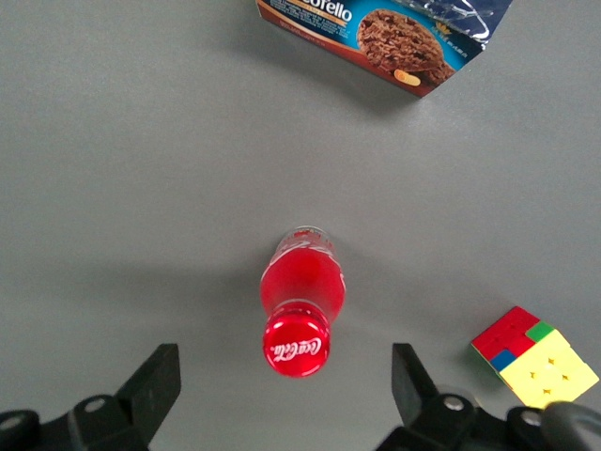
[request] Find which of the coke bottle @ (303, 288) and the cookie box @ (414, 42) lies farther from the camera.
[reply] The cookie box.
[request] narrower than 0.04 metres, the red cap @ (297, 329)? Reply YES or NO.
[reply] YES.
[request] Say the depth of the red cap @ (297, 329).
[reply] 0.141 metres.
